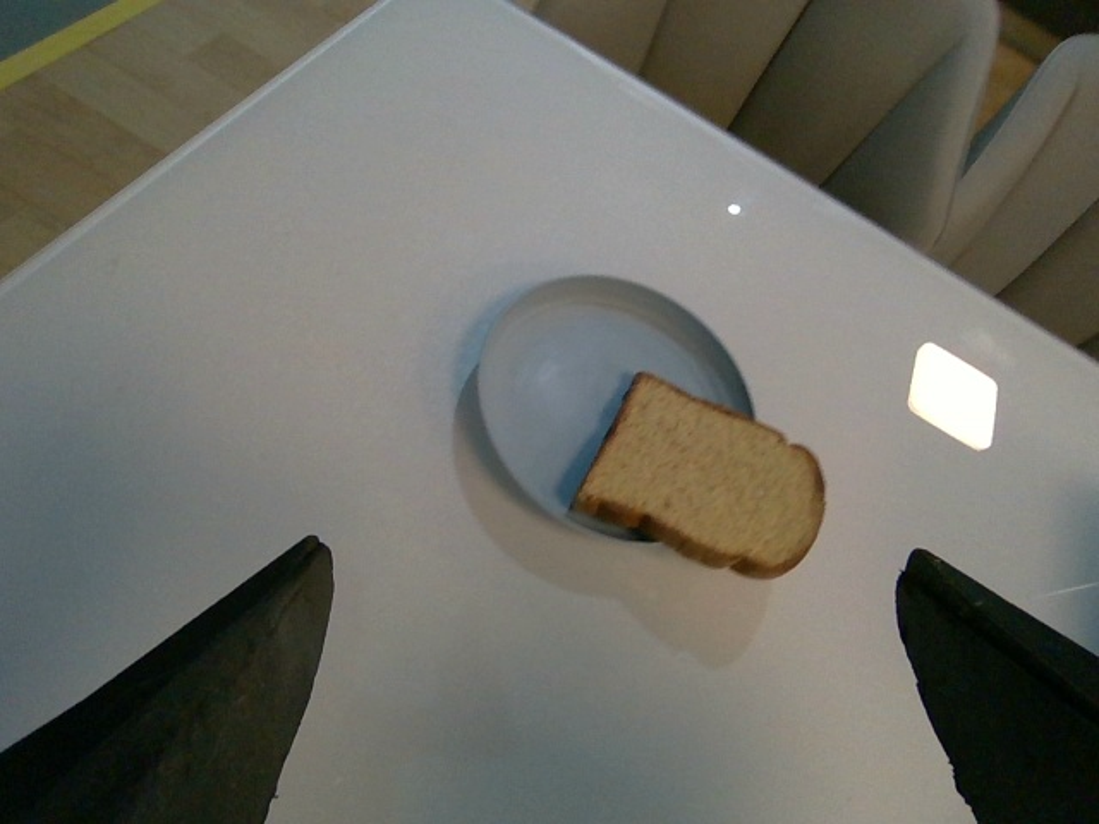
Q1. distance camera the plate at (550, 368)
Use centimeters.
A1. 47.1cm

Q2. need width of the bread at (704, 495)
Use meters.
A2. 0.142m

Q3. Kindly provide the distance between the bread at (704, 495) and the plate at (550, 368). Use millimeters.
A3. 135mm

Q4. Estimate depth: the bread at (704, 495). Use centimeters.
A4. 42.0cm

